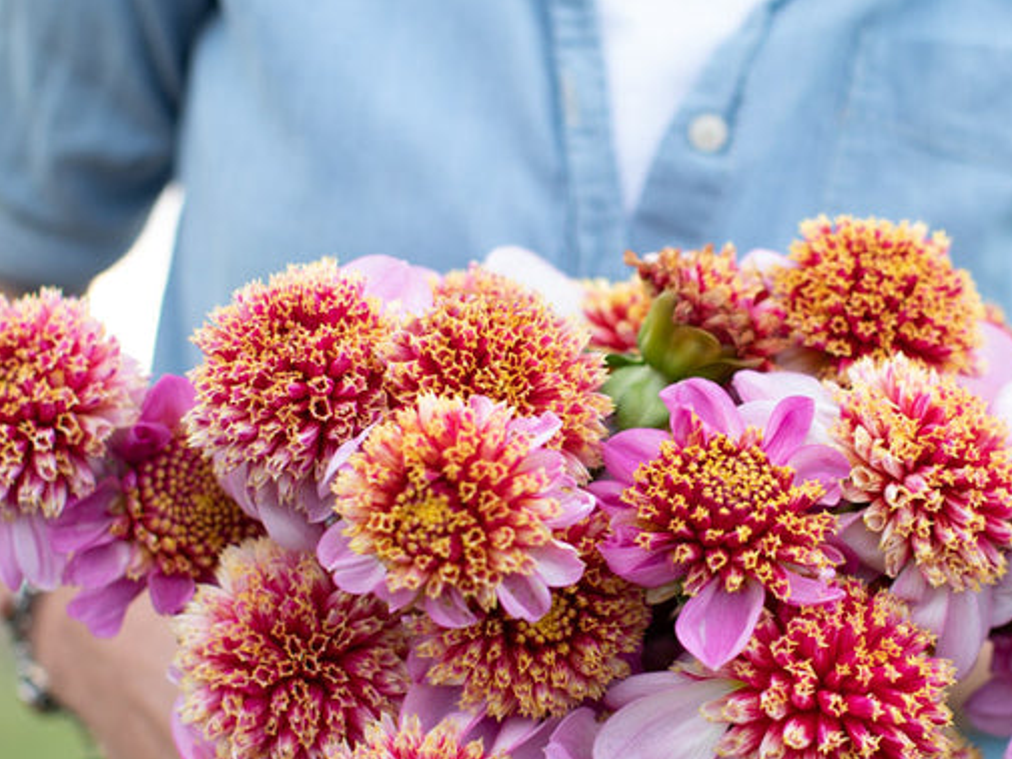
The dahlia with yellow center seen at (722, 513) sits 70.6 cm from the camera.
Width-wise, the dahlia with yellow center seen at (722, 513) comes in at 8.0 cm.
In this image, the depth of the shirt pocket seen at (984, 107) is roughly 100.8 cm.
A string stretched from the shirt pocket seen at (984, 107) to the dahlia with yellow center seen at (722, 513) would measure 36.3 cm.
